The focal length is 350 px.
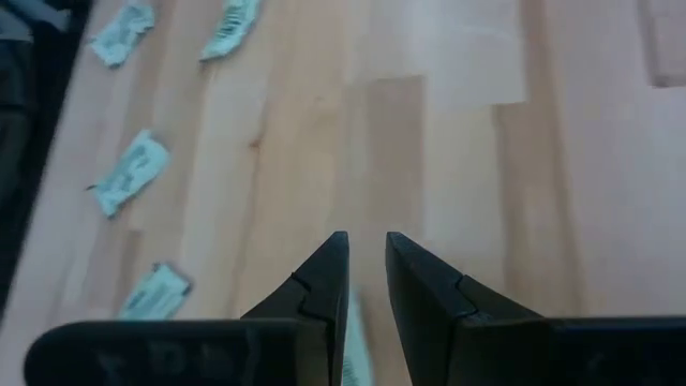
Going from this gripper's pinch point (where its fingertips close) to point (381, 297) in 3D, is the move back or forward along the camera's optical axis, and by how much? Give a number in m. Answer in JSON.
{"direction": "forward", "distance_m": 0.039}

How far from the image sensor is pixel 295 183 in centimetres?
17.7

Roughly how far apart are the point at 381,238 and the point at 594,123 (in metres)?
0.097

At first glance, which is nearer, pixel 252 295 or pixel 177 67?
pixel 252 295

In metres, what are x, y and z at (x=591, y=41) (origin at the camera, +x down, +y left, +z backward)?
(-0.063, -0.105, -0.145)

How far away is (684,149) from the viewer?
0.407 feet

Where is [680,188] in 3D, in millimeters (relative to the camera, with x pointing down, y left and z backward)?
(-1, -120, -122)

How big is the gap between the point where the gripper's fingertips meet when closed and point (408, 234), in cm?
4.6

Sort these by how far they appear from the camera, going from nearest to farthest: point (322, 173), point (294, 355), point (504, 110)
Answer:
point (294, 355) < point (504, 110) < point (322, 173)

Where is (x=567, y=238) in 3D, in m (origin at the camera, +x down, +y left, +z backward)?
(0.018, -0.085, -0.130)

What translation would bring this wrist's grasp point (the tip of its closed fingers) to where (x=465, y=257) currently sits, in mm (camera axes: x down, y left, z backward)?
(8, -40, -32)

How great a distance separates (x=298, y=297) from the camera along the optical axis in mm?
65

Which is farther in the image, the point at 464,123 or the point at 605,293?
the point at 464,123

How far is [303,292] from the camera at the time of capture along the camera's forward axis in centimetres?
6.7

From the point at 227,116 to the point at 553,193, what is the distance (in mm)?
171

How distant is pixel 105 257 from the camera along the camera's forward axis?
0.692 ft

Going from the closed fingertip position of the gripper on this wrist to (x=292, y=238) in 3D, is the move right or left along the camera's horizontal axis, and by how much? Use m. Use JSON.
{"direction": "left", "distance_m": 0.034}

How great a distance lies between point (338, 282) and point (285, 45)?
0.171m

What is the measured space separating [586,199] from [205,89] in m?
0.209

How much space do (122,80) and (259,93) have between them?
4.84 inches

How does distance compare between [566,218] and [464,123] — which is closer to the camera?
[566,218]

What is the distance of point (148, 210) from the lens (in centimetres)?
20.8

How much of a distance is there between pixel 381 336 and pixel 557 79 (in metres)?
0.130

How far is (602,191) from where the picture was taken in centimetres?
13.0

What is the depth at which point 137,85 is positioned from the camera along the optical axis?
9.52 inches

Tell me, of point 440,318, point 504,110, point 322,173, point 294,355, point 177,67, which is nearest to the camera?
point 294,355

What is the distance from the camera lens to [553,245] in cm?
13.1
